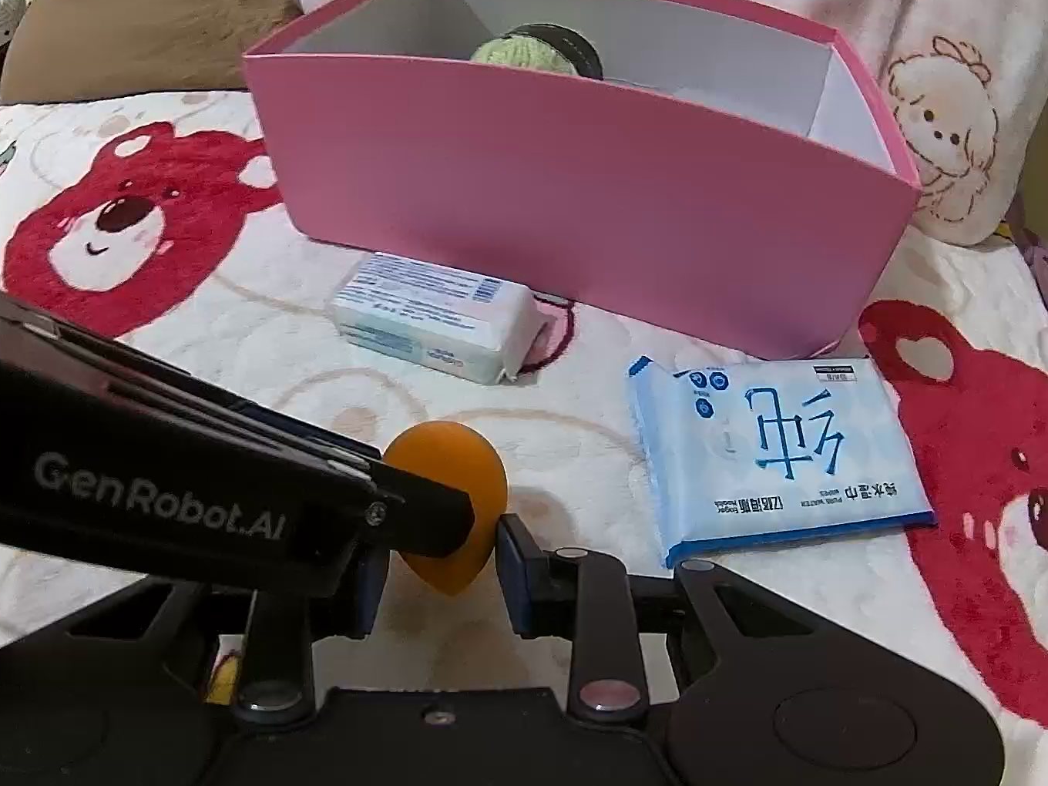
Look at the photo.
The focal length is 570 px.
<question>What's the camera's distance to the blue tissue pack near (x=797, y=448)?
1: 99mm
2: 177mm</question>
<answer>2</answer>
<question>The small white pack near (x=472, y=327) or the brown pillow, farther from camera?
1: the brown pillow
2: the small white pack</question>
<answer>1</answer>
<question>How big is the small white pack near (x=472, y=327) along its longest side?
1: 42mm
2: 84mm</question>
<answer>2</answer>
